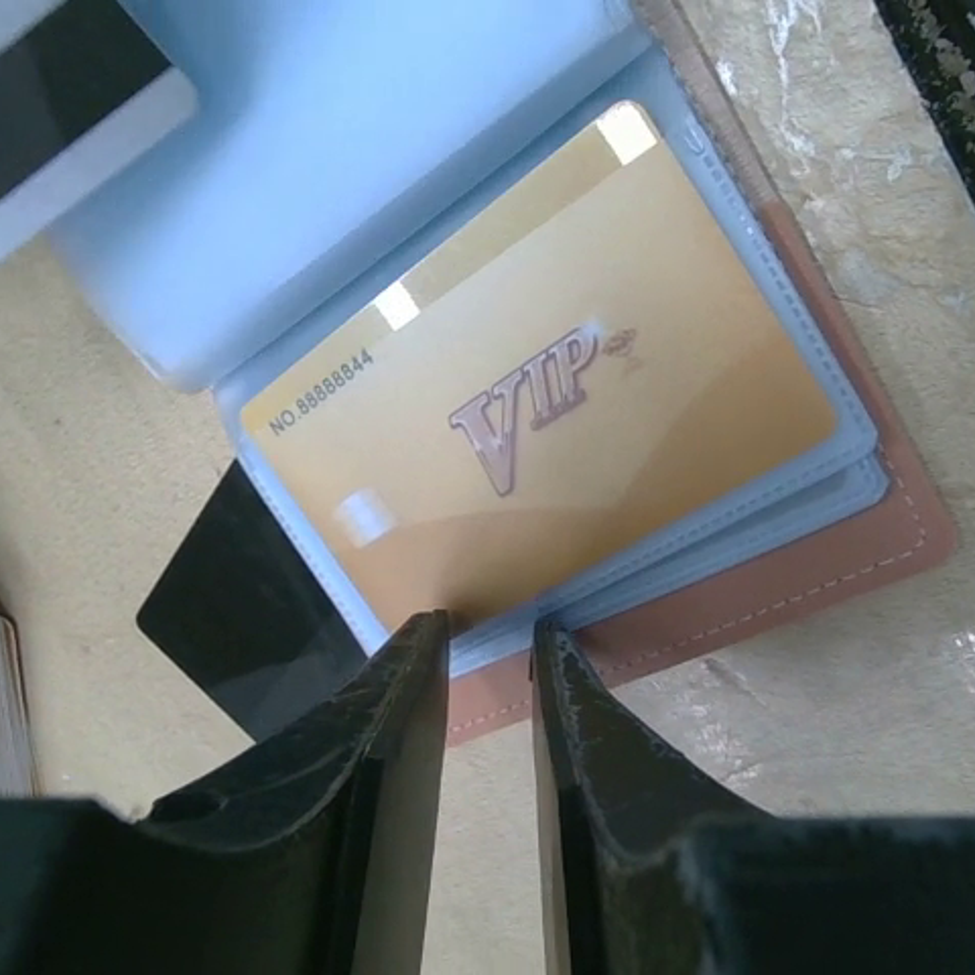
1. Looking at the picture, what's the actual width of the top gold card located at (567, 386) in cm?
roughly 5.4 centimeters
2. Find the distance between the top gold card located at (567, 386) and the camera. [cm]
roughly 13.0 centimeters
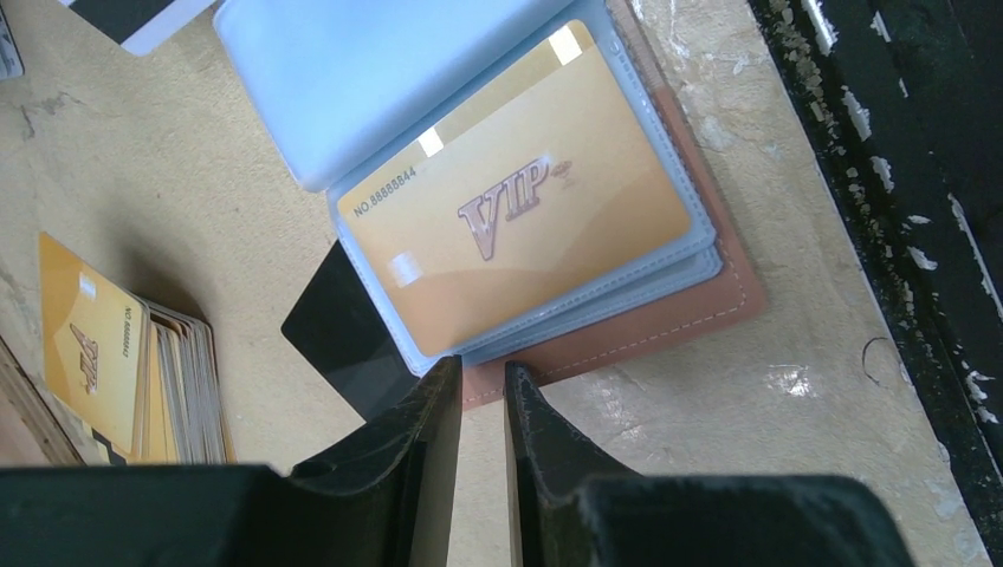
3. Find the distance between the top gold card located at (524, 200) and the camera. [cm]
roughly 12.8 centimeters
